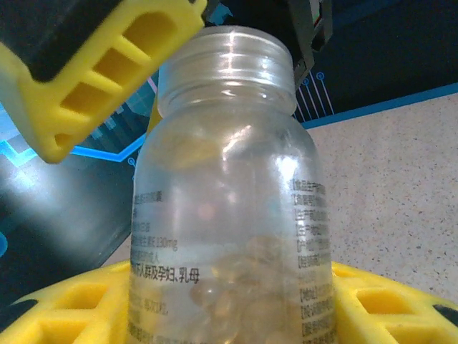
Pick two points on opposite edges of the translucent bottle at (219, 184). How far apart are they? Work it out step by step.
Real size ≈ 4.3 cm
Endpoints: (134, 184), (323, 184)
Size in the image = 323 − 134 = 189 px
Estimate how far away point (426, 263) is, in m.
0.257
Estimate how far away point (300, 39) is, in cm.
9.9
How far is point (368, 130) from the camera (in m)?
0.502
